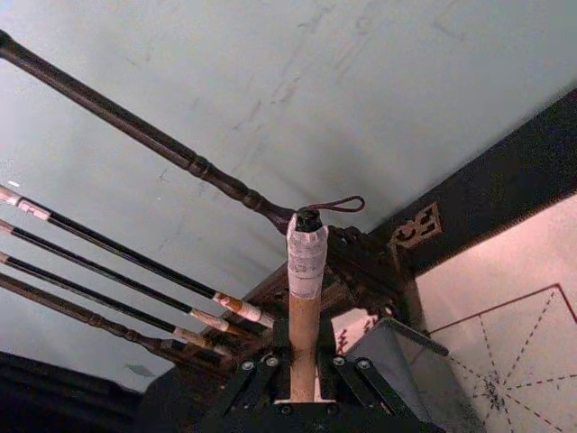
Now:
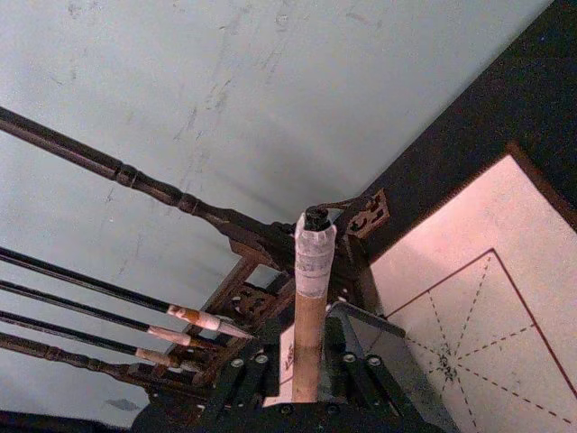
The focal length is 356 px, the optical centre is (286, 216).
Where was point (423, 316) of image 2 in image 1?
[471, 339]
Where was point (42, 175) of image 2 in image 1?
[102, 149]
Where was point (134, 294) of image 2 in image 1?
[184, 278]
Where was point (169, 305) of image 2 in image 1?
[215, 292]
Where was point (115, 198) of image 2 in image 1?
[167, 179]
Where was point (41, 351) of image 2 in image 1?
[86, 316]
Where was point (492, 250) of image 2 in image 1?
[557, 286]
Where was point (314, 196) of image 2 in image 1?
[362, 200]
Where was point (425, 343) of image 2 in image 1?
[472, 366]
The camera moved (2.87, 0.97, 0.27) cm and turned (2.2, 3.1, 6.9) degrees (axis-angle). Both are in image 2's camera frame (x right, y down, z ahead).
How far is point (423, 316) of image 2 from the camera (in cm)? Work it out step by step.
In image 1: (471, 339)
Lens distortion: small
With the camera's turn undone = (471, 339) rotated by (-2.2, -3.1, -6.9) degrees = (463, 329)
Parallax in x = 463 − 423 = 40 px
Pixels from centre = 463 − 286 = 177 px
Depth = (focal length × move right − pixels from centre × move ahead) ÷ parallax = (356 × 2.87 − 177 × 0.27) ÷ 40 = (1021.72 − 47.79) ÷ 40 = 973.93 ÷ 40 = 24.3 cm
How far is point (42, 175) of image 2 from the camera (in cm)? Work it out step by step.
In image 1: (102, 149)
Lens distortion: small
With the camera's turn undone = (102, 149) rotated by (-2.2, -3.1, -6.9) degrees = (72, 185)
Parallax in x = 72 − 42 = 30 px
Pixels from centre = 72 − 286 = -214 px
Depth = (focal length × move right − pixels from centre × move ahead) ÷ parallax = (356 × 2.87 − (-214) × 0.27) ÷ 30 = (1021.72 − (-57.78)) ÷ 30 = 1079.5 ÷ 30 = 36.0 cm
